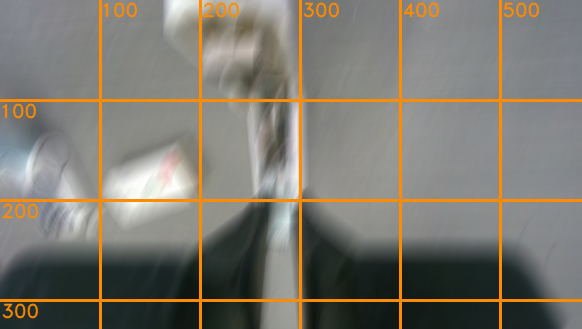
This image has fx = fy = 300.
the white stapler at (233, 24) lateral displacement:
Left 1 centimetre
